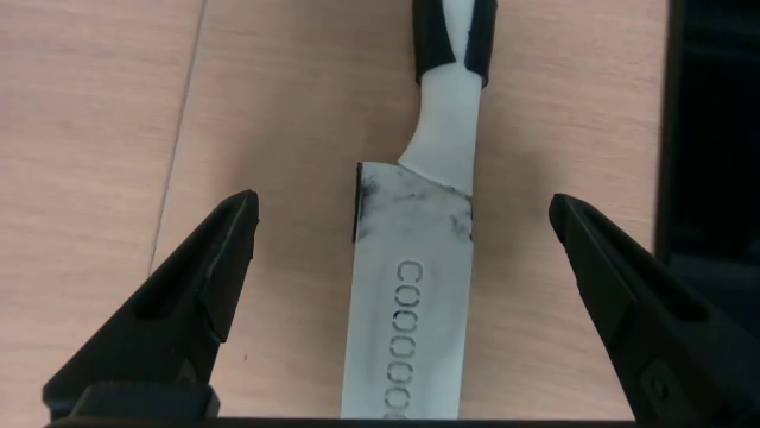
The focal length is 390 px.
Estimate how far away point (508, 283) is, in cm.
16.0
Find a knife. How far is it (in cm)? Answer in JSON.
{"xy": [412, 221], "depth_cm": 14.7}
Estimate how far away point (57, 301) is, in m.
0.15
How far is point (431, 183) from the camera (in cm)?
14.8
